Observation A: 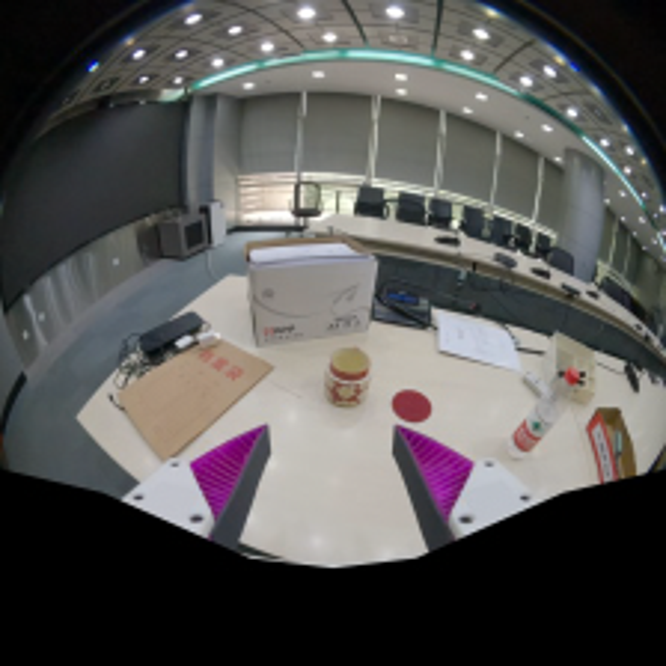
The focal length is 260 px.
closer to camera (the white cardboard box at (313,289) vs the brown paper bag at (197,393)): brown paper bag
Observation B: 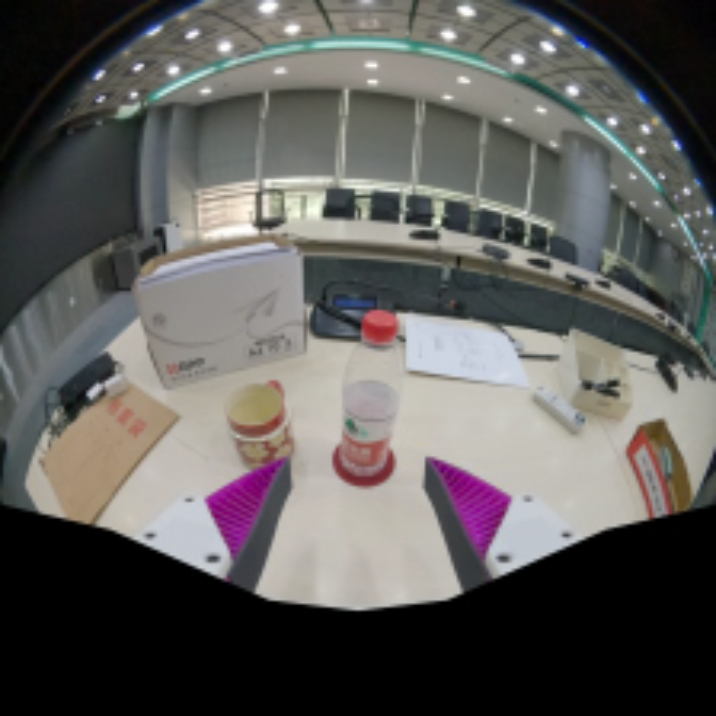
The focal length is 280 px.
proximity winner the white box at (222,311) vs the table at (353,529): table
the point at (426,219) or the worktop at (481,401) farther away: point at (426,219)
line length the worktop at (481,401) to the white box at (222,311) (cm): 51
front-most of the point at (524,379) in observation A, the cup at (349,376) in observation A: cup at (349,376) in observation A
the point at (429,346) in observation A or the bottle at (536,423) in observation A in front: bottle at (536,423) in observation A
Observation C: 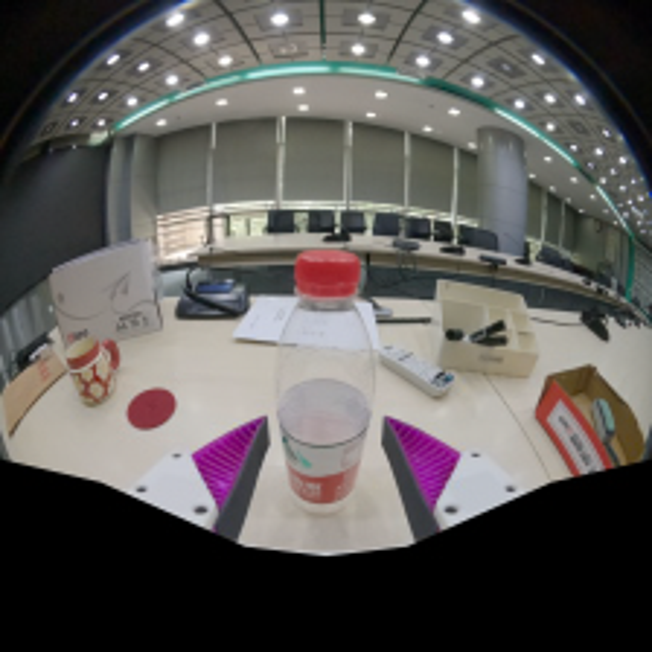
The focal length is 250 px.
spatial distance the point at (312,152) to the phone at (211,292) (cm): 485
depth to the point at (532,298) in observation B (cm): 304
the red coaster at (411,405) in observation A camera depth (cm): 53
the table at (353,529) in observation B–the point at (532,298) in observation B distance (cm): 365
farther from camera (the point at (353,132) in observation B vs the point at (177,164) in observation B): point at (353,132) in observation B
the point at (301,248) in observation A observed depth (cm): 72
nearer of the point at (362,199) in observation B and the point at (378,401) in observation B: point at (378,401) in observation B
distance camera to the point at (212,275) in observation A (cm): 301
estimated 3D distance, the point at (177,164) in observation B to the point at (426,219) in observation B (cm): 437
